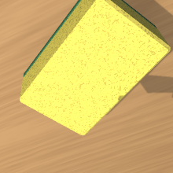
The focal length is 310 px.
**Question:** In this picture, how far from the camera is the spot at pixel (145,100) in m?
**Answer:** 0.265 m

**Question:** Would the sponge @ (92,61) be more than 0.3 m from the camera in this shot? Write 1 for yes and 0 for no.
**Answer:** 0

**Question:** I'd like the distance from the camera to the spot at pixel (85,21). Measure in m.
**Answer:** 0.183 m

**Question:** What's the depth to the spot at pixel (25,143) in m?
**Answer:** 0.280 m

